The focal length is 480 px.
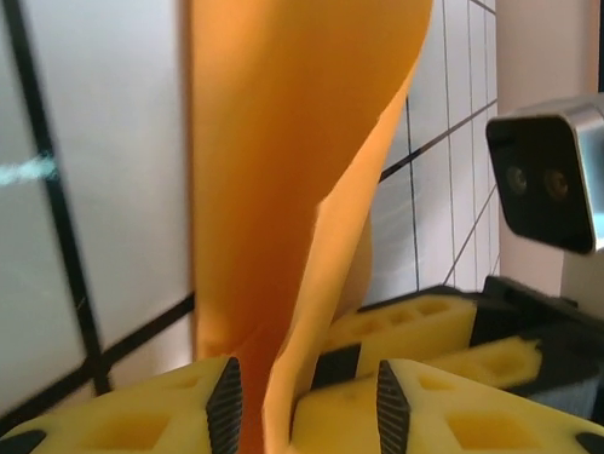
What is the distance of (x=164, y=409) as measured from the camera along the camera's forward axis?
2.86 inches

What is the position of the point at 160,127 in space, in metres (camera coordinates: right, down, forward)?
(-0.028, -0.020, 0.094)

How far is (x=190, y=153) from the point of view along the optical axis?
0.337 ft

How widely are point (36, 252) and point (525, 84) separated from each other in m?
0.624

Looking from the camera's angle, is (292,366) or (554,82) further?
(554,82)

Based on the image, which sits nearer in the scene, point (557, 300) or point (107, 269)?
point (107, 269)

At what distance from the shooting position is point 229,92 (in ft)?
0.360

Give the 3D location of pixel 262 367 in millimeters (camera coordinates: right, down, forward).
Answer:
(-10, 35, 122)

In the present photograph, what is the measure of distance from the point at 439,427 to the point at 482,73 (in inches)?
18.52

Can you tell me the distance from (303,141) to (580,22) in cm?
56.1

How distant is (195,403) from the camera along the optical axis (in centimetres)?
7.4

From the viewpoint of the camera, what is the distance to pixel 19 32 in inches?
2.70

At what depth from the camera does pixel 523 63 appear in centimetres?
57.4

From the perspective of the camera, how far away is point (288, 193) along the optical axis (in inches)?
5.25

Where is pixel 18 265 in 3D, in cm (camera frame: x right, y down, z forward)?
(-4.2, 0.6, 7.1)

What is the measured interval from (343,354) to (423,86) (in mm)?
183

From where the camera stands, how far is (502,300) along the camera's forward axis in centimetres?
16.6

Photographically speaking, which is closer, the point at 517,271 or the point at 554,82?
the point at 554,82

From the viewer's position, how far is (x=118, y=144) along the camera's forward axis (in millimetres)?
85

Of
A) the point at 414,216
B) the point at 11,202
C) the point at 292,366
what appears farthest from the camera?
the point at 414,216

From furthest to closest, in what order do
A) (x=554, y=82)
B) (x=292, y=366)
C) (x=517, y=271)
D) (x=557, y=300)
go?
(x=517, y=271) > (x=554, y=82) > (x=557, y=300) > (x=292, y=366)

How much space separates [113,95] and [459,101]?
0.330 meters

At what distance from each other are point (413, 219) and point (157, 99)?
0.622 ft
